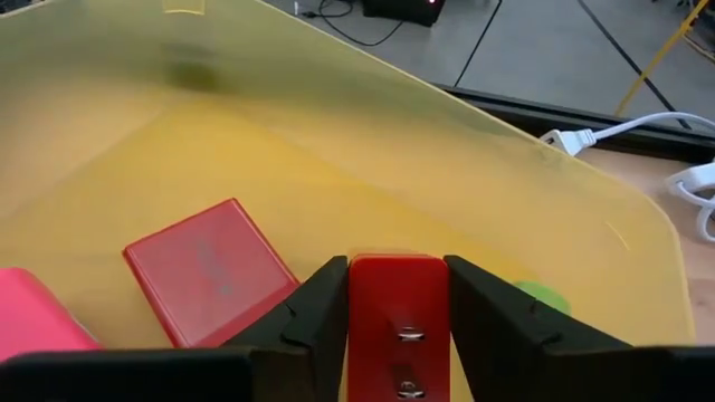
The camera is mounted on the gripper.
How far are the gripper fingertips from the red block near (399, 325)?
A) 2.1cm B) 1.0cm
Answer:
A) 2.1cm
